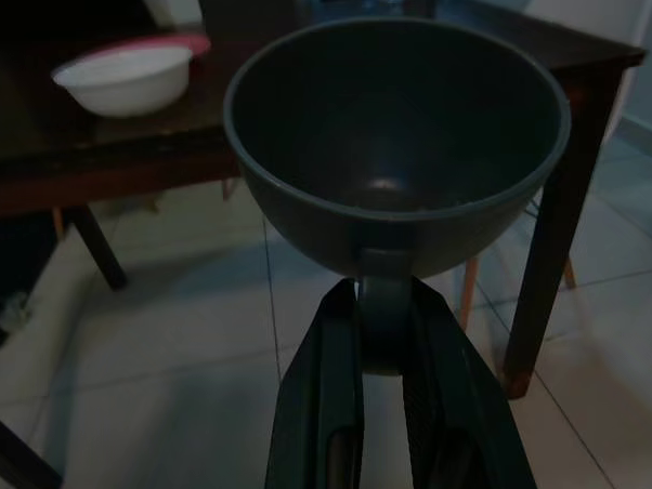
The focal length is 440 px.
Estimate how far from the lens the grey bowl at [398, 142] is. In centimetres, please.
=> That's 15.6 centimetres.
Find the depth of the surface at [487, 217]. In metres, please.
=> 0.088 metres from the camera.
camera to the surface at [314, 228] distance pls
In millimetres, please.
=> 93 millimetres or so.
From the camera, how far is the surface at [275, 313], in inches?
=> 45.8 inches from the camera.
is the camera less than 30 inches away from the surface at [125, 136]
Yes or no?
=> Yes.
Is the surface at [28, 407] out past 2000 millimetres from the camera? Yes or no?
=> No.
